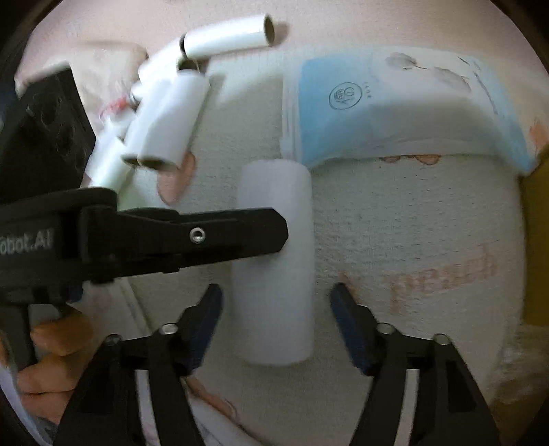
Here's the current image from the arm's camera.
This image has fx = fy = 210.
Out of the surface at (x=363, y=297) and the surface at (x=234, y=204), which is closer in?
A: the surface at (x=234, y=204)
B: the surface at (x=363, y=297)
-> B
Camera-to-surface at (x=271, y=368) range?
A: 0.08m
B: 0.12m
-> B
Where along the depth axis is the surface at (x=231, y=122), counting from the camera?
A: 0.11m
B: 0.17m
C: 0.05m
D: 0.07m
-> B
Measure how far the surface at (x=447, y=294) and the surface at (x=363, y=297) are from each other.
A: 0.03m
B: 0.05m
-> B
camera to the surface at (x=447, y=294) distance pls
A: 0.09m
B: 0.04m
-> A
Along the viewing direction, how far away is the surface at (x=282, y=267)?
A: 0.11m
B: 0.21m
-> A
